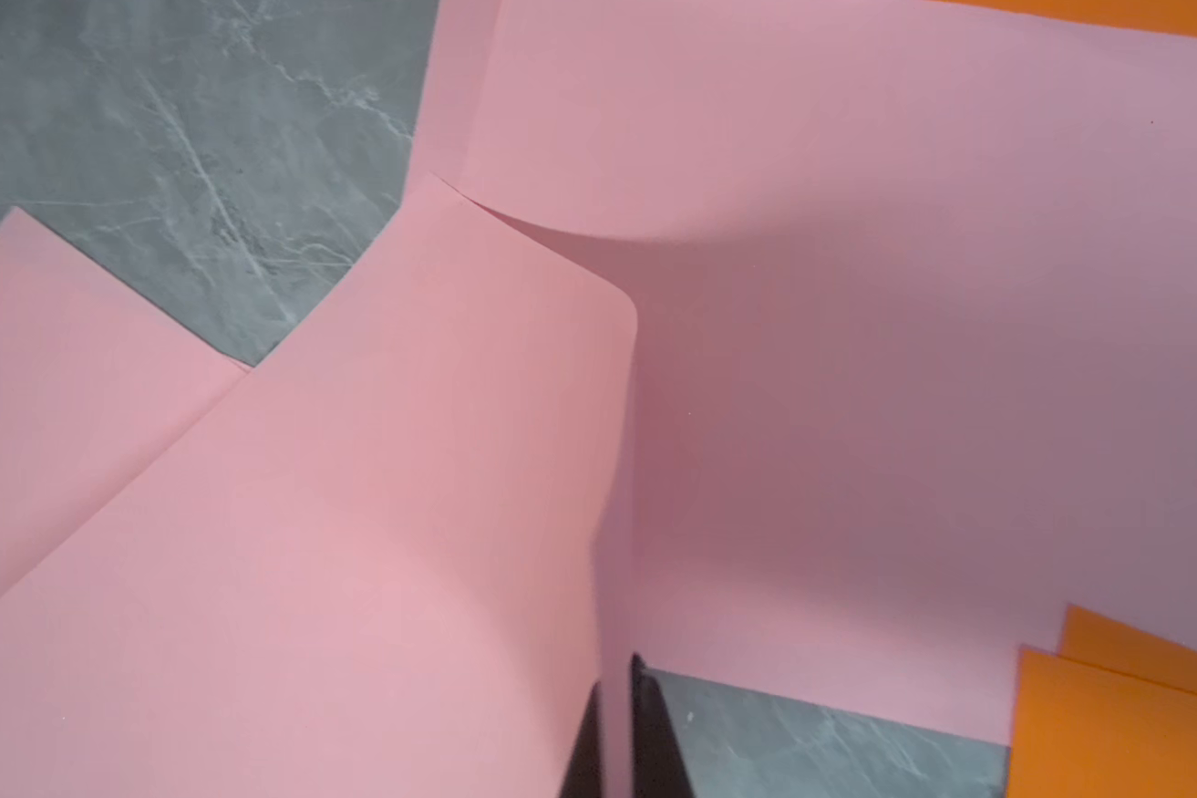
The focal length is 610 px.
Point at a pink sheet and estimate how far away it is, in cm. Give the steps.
Pixel: (1024, 269)
Endpoints: (900, 720), (1003, 13)
Apparent span = √((1003 - 900)² + (720 - 13)²) = 714 px
Real span ≈ 21.3 cm
Depth = focal length × real span / apparent span = 610 × 21.3 / 714 = 18.2 cm
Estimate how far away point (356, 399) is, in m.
0.19
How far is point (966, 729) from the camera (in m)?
0.17
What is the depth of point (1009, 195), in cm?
19.7
